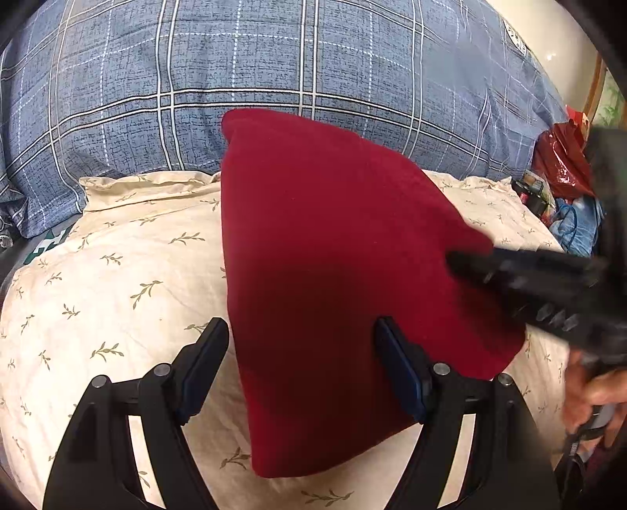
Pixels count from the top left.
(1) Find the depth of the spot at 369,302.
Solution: The spot at 369,302 appears at a camera distance of 4.6 in.
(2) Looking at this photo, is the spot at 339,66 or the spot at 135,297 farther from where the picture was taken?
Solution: In this photo, of the spot at 339,66 and the spot at 135,297, the more distant one is the spot at 339,66.
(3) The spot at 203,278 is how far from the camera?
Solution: Along the camera's viewing axis, the spot at 203,278 is 6.0 in out.
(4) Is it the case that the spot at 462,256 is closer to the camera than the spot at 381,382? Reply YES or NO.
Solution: NO
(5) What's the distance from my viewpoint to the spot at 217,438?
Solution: From where the picture was taken, the spot at 217,438 is about 3.7 in away.
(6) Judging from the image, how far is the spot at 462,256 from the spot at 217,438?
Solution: distance from the spot at 462,256 to the spot at 217,438 is roughly 7.1 in
